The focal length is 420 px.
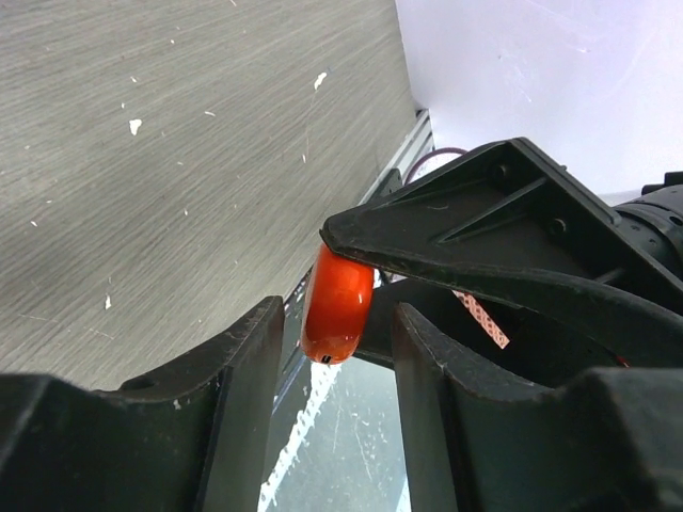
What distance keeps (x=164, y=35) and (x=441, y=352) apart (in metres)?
0.28

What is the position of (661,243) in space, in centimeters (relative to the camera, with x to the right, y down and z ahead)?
(13.0, -0.5, 16.8)

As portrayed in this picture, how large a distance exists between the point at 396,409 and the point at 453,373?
0.60m

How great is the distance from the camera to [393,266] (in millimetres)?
133

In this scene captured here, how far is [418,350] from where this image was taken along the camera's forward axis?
100 mm

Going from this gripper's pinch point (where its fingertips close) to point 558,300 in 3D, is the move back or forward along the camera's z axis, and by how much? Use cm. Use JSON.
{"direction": "back", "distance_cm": 2.5}

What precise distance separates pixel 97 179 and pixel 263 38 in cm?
20.0

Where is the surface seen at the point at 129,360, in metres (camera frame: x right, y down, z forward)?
(-0.129, 0.062, 0.252)

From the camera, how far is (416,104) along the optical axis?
2.474ft

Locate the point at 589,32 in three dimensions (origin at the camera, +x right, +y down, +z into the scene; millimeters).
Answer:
(353, -320, 588)

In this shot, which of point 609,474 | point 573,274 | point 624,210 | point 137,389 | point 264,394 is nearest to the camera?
point 609,474

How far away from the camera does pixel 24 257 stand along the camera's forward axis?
201mm

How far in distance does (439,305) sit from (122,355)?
18.8 cm

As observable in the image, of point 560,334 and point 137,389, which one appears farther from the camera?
point 560,334

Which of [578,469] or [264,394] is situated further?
[264,394]

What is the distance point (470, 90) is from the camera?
0.70m

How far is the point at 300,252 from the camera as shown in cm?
41.0

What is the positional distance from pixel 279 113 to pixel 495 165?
0.26 metres

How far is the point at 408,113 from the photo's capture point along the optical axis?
675 mm

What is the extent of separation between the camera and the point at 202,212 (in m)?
0.30

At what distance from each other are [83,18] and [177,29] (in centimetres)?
6.5

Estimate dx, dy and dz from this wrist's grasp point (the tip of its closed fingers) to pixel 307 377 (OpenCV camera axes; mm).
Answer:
(-31, 104, 271)

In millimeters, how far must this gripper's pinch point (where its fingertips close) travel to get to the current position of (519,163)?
84

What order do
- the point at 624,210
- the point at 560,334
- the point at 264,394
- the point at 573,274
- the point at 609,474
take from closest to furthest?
the point at 609,474 → the point at 264,394 → the point at 573,274 → the point at 560,334 → the point at 624,210

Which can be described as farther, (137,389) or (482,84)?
(482,84)

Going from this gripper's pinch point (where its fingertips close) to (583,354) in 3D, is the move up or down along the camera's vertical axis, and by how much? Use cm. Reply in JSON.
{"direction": "down", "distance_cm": 1.9}

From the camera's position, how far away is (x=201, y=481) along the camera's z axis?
6.9 cm
